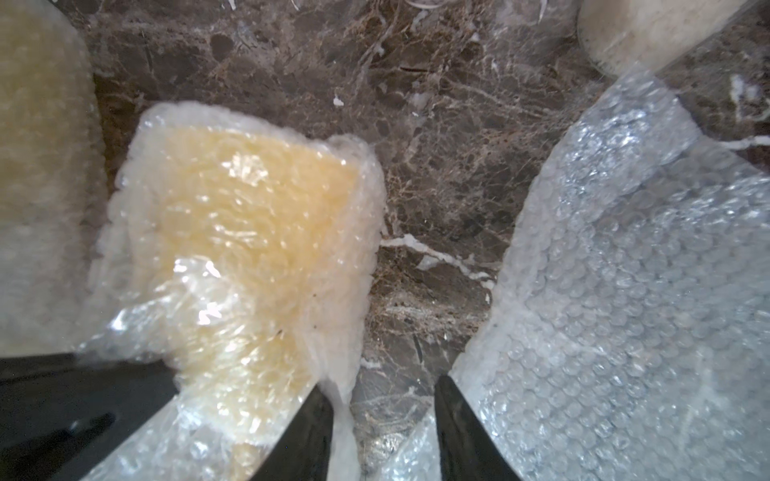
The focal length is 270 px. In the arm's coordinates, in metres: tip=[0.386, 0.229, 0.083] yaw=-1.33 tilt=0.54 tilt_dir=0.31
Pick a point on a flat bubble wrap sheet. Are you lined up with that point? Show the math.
Flat bubble wrap sheet: at (625, 292)
Spot straight below the gripper: (389, 337)
Error right in the picture ≈ 0.135 m
Error up in the picture ≈ 0.027 m
Picture right, in the arm's axes = (cos(yaw), sin(yaw)) = (cos(-1.33), sin(-1.33)) = (0.238, -0.971)
Picture up, in the arm's axes = (-sin(yaw), cos(yaw)) = (0.971, 0.238)
Move = error right × picture right + error up × picture up = 0.135 × (0.238, -0.971) + 0.027 × (0.971, 0.238) = (0.058, -0.125) m
Target = tip + move = (0.386, 0.229) + (0.058, -0.125) = (0.444, 0.104) m
Length of the move = √(0.058² + (-0.125)²) = 0.138 m
Lined up (within 0.02 m)? 0.138 ≥ 0.02, so no
